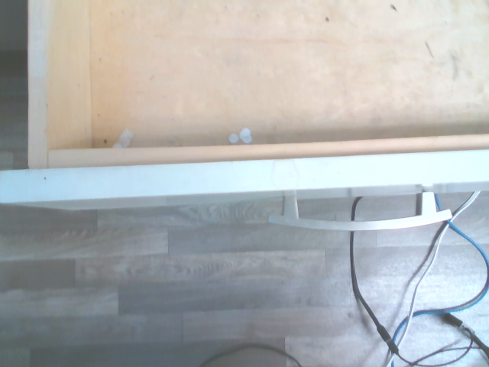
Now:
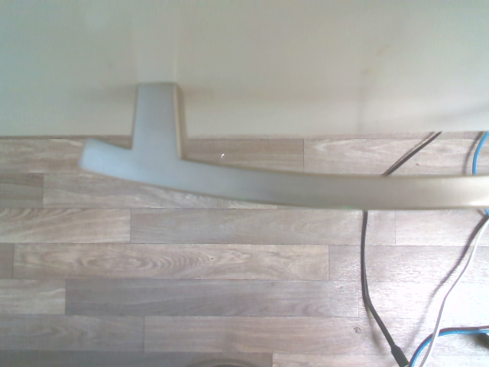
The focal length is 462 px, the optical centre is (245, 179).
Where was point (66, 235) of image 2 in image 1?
[117, 250]
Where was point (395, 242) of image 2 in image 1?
[376, 245]
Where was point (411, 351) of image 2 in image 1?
[393, 330]
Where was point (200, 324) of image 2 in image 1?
[227, 316]
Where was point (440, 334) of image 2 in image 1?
[414, 315]
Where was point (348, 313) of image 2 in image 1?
[342, 302]
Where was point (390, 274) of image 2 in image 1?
[374, 270]
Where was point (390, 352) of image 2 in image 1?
[377, 331]
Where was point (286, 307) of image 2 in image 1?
[294, 300]
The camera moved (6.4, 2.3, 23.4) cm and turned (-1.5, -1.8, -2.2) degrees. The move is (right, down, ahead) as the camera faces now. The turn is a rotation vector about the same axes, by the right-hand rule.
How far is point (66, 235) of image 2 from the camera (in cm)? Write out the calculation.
In image 1: (117, 250)
Lens distortion: small
Corrected for the turn = (117, 250) rotated by (1.5, 1.8, 2.2) degrees = (131, 233)
Parallax in x = 131 − 66 = 65 px
Pixels from centre = 131 − 245 = -114 px
Depth = (focal length × move right − pixels from centre × move ahead) ÷ parallax = (462 × 6.4 − (-114) × 23.4) ÷ 65 = (2956.8 − (-2667.6)) ÷ 65 = 5624.4 ÷ 65 = 86.5 cm
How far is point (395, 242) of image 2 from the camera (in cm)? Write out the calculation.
In image 1: (376, 245)
Lens distortion: small
Corrected for the turn = (376, 245) rotated by (1.5, 1.8, 2.2) degrees = (389, 239)
Parallax in x = 389 − 395 = -6 px, too small to triangulate
Depth by eye ≈ 85.3 cm
